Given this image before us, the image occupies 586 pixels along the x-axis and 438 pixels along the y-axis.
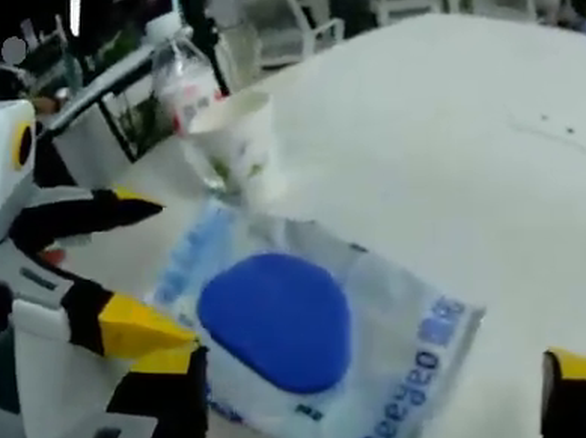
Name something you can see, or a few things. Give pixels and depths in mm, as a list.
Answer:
- bag (393, 366): 135 mm

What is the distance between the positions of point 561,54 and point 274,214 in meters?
0.558

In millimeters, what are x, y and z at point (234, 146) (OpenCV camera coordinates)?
(-46, -54, 237)

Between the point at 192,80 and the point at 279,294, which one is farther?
the point at 192,80

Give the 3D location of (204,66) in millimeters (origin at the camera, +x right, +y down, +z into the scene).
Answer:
(-86, -133, 258)

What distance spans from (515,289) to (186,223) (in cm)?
27.7

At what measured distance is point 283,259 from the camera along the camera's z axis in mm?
207

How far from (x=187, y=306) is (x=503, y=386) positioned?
200 mm

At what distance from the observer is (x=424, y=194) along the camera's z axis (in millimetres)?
225

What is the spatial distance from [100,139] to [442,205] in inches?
70.43

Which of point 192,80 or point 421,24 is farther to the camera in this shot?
point 421,24

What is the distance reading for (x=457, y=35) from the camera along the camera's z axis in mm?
525

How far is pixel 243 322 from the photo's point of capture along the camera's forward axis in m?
0.183

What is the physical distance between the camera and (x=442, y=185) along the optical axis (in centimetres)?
22.6

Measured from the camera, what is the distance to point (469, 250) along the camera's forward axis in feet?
0.581

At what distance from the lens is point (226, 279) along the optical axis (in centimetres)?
21.3

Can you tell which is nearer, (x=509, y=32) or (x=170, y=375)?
(x=170, y=375)

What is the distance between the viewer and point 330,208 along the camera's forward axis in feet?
0.813
